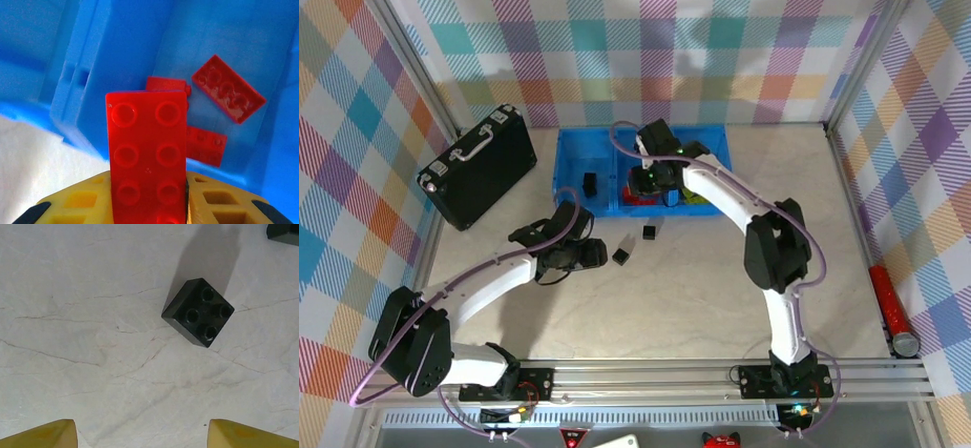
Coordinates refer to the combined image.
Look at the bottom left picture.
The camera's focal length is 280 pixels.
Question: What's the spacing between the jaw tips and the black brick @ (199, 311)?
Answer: about 9.7 centimetres

